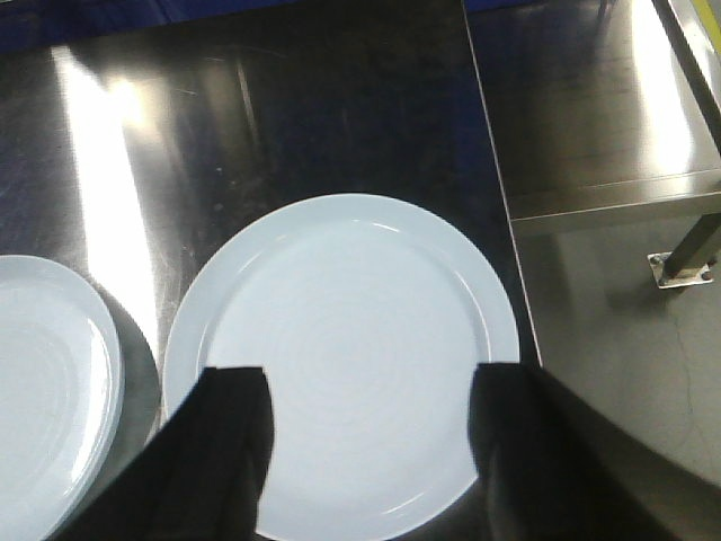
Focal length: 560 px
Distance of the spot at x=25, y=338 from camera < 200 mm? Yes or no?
no

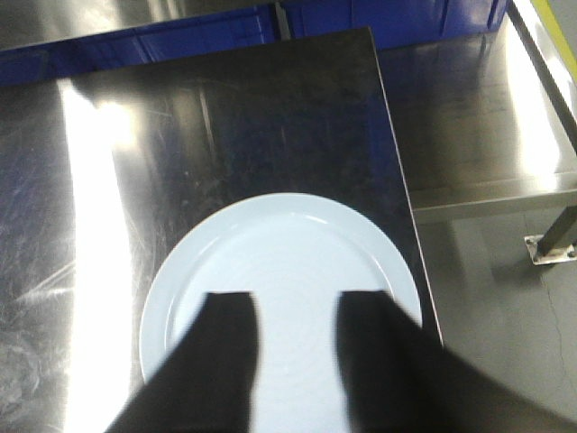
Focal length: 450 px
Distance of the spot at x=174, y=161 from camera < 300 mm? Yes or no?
no

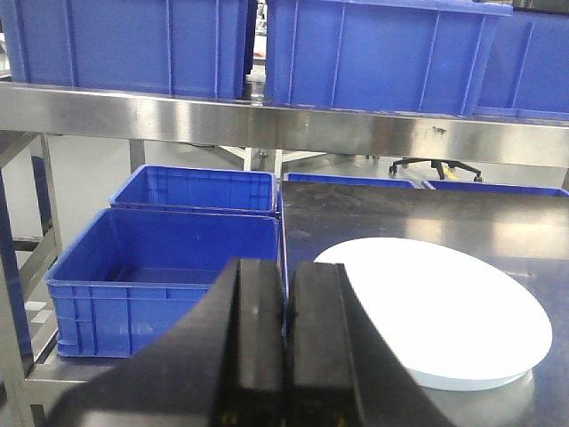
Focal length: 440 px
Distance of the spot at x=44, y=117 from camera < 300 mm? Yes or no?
no

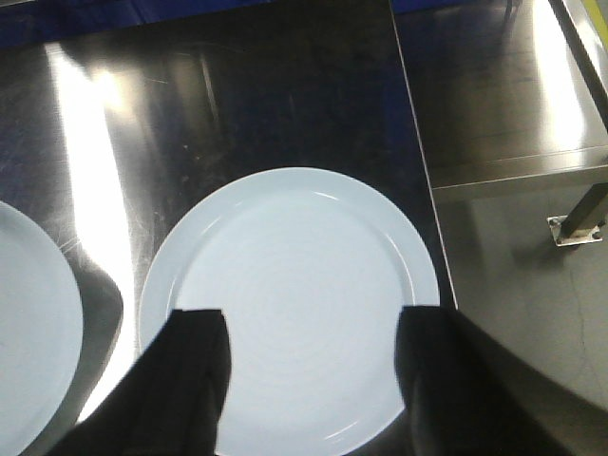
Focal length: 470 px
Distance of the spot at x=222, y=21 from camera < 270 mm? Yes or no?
no

